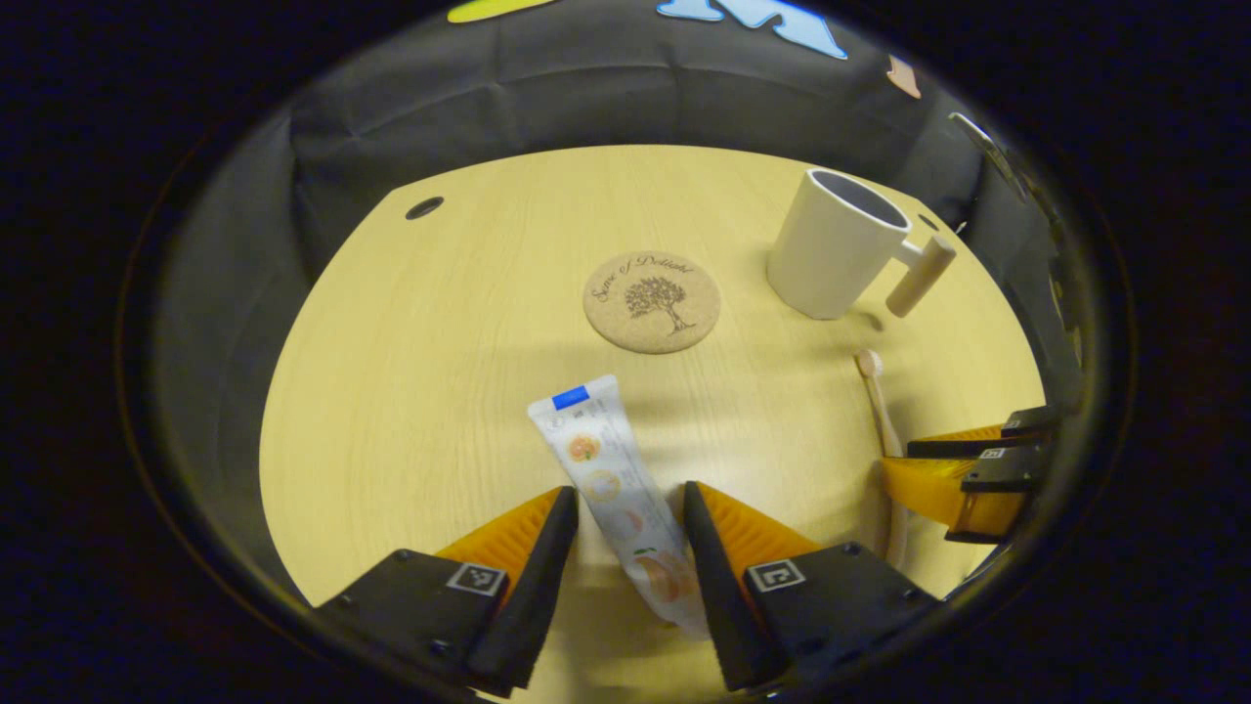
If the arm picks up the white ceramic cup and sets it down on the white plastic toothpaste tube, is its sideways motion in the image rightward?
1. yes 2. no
2. no
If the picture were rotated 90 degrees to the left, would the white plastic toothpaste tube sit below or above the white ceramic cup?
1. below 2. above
1. below
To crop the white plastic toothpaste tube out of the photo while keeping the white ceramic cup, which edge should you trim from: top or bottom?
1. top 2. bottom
2. bottom
